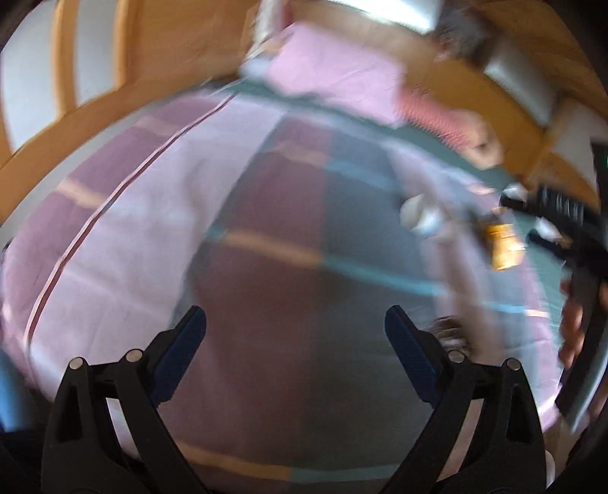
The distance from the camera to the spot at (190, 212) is 9 inches.
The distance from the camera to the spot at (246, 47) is 26 inches.
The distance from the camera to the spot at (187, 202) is 10 inches.
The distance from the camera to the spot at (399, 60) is 35 inches.
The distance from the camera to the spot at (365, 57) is 26 inches.
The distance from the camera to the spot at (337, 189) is 13 inches.
